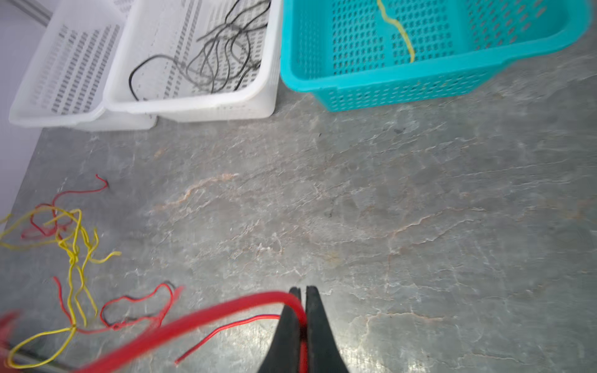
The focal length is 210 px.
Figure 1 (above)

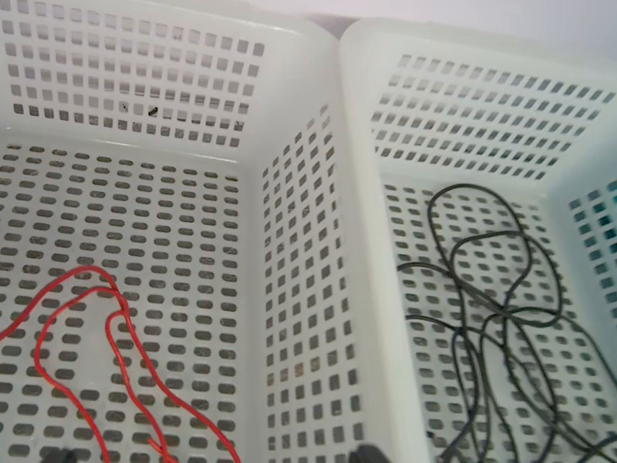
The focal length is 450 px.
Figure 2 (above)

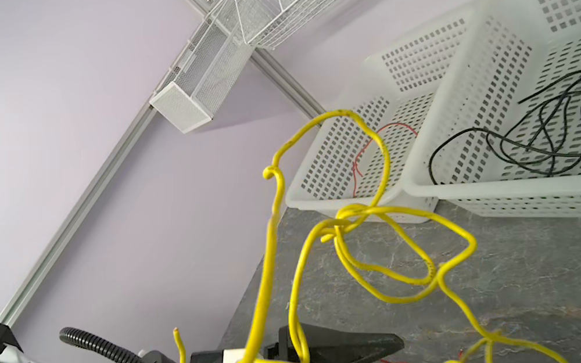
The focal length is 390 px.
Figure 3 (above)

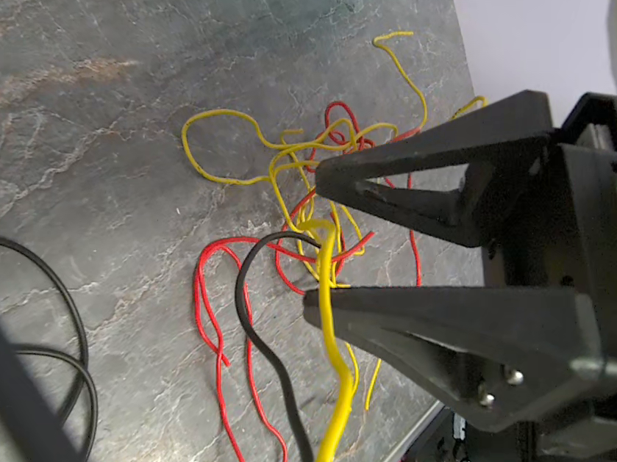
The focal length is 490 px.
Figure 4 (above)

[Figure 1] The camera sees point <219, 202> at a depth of thirteen inches.
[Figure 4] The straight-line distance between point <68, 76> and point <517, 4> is twenty-three inches.
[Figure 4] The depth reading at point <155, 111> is eleven inches.
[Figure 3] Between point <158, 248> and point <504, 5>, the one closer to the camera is point <504, 5>.
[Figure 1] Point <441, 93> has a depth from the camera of ten inches.
